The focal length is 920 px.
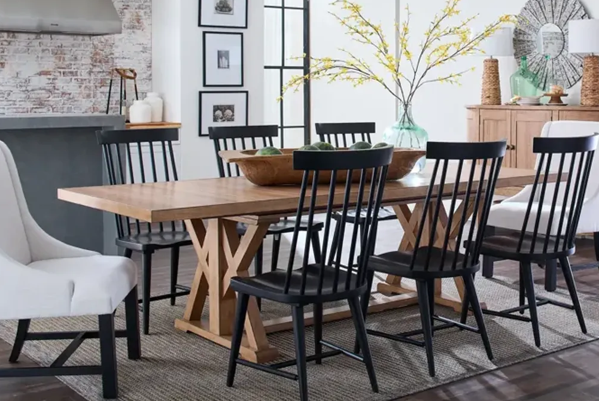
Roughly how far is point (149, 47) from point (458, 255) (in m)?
5.27

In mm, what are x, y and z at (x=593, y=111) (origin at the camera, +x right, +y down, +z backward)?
(2072, -630, -6495)

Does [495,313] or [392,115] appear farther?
[392,115]

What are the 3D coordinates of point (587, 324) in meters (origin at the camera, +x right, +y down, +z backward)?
(1.38, 0.59, -4.40)

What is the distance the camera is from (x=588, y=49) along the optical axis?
6.35 m

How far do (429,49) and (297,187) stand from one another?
483 centimetres

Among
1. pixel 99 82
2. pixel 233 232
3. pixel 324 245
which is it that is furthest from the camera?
pixel 99 82

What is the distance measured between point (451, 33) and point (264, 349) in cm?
241

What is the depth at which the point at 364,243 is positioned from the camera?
3.43 metres

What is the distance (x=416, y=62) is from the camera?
8.42 meters

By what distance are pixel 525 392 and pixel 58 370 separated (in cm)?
171

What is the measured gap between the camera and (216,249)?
3.91m

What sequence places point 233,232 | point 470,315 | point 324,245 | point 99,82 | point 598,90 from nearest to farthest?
1. point 324,245
2. point 233,232
3. point 470,315
4. point 598,90
5. point 99,82

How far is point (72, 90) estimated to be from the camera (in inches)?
315

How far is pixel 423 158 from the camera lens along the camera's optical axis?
4970 mm

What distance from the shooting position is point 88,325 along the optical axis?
4.36 meters

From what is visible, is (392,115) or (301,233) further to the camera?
(392,115)

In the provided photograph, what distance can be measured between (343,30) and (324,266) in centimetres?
637

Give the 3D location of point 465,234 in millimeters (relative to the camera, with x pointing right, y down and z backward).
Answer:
(1249, 259, -6912)

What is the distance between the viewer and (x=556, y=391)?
3.44 metres

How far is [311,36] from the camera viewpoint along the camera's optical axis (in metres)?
9.61

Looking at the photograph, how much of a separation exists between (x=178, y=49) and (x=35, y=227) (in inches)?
182

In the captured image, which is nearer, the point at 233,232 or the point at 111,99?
the point at 233,232
